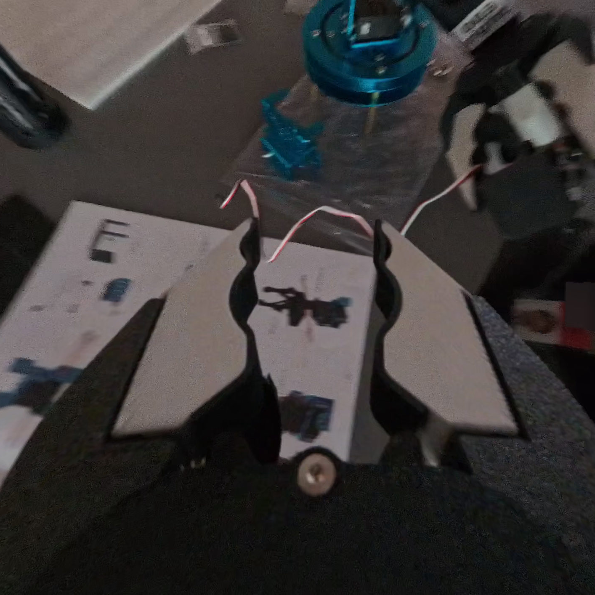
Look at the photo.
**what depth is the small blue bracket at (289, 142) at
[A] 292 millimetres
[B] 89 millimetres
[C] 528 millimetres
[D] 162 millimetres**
[A] 292 millimetres

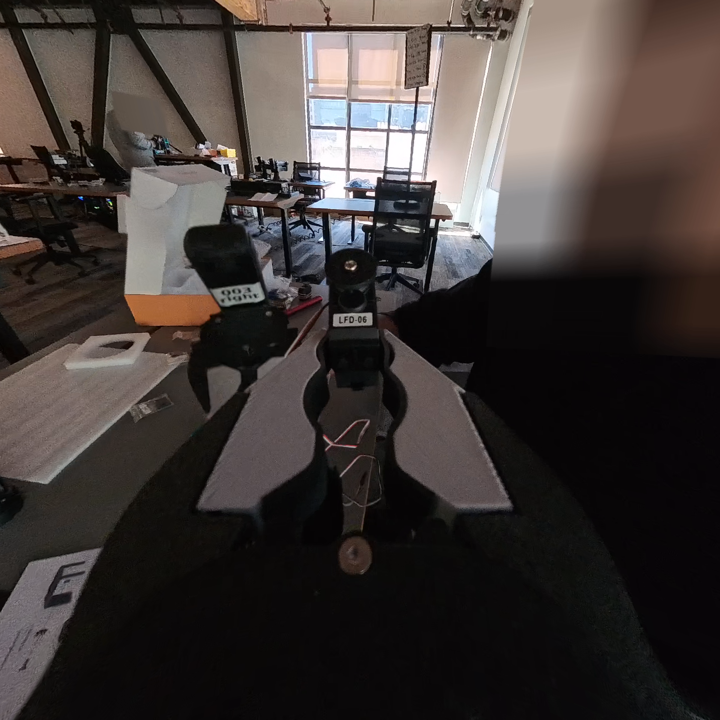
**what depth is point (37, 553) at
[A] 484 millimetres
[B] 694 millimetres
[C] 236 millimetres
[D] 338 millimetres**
[D] 338 millimetres

